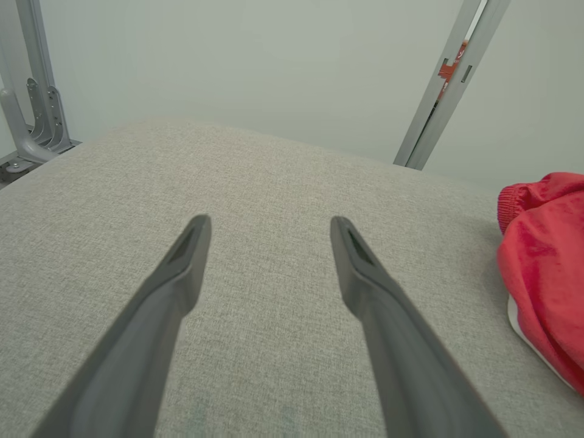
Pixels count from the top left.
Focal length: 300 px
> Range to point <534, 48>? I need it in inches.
23.8 inches.
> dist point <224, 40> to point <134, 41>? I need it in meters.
0.235 meters.
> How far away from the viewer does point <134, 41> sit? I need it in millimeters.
674 millimeters.
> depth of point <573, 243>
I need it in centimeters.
22.8 centimeters.
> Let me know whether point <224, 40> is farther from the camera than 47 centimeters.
Yes.
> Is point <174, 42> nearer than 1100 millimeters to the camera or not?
Yes.
